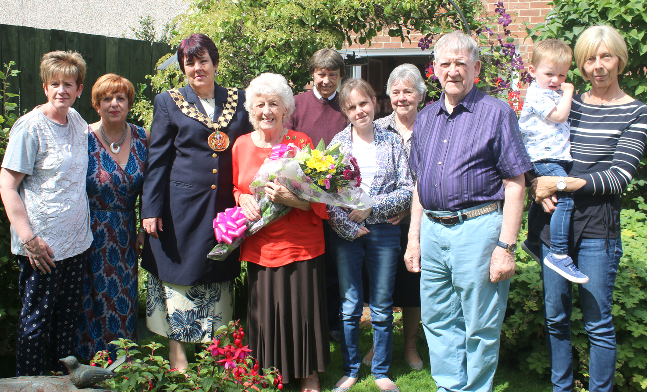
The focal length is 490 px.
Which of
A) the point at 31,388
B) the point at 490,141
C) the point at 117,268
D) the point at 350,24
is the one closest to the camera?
the point at 31,388

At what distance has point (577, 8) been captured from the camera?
395 centimetres

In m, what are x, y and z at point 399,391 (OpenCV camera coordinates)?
(0.50, 1.27, 3.18)

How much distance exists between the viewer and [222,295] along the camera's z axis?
3189 millimetres

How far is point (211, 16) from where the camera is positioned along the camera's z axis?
4409mm

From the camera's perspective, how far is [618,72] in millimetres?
2621

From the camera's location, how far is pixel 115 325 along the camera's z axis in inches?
124

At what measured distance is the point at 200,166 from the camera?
2997mm

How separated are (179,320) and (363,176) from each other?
1.49m

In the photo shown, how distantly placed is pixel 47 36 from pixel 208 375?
16.2 feet

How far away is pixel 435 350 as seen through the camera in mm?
2874

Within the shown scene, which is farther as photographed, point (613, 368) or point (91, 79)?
point (91, 79)

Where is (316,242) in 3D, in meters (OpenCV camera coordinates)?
(-0.04, 0.29, 3.00)

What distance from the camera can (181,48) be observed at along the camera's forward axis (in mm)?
2982

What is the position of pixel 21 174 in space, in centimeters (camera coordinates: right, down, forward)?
(-164, -12, 264)

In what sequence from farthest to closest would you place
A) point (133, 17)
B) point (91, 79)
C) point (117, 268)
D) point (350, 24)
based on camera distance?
point (133, 17), point (91, 79), point (350, 24), point (117, 268)

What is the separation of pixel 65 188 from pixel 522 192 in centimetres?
249

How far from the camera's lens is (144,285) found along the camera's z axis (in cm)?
503

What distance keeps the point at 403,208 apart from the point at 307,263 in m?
0.69

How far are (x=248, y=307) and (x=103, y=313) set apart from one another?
0.93m

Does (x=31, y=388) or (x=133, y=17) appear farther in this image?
(x=133, y=17)

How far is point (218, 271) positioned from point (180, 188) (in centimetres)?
58

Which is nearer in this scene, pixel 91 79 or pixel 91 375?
pixel 91 375
